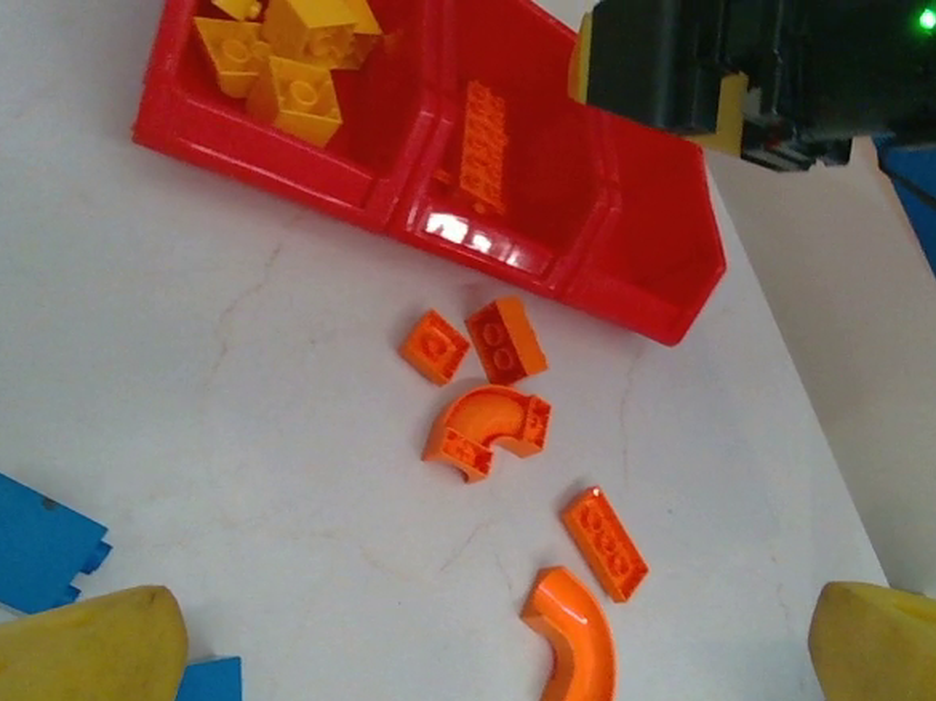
> If the arm must grab whichever item is horizontally nearer the left edge of the image, which does it take, the blue brick near (31, 543) or the orange arch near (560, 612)?
the blue brick
> If the robot visits the blue brick near (31, 543) first and then the orange brick near (592, 524), which way does it travel between them, left or right?
right
> Which of the blue brick near (31, 543) or the orange arch could a straight wire from the camera reach only using the longer length?
the orange arch
